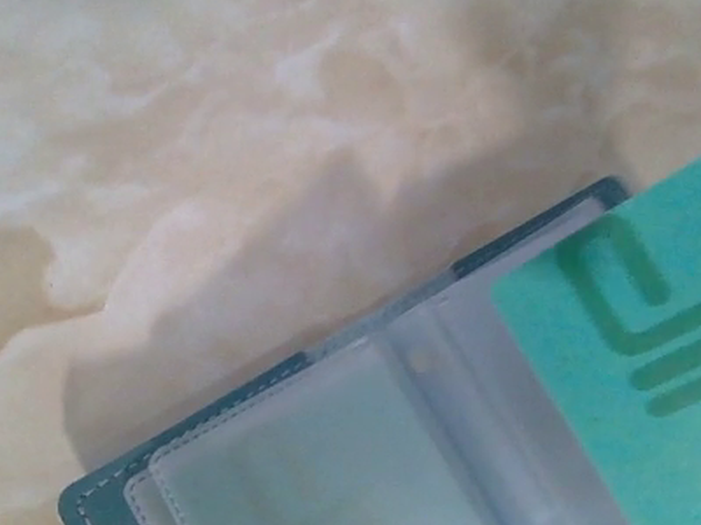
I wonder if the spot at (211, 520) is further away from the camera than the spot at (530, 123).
No.
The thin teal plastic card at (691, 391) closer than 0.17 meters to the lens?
Yes.
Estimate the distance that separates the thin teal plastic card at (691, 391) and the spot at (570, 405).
Close to 0.020 meters.
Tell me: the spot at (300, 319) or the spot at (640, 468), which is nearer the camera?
Should be the spot at (640, 468).
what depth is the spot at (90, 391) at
That's 0.141 meters.
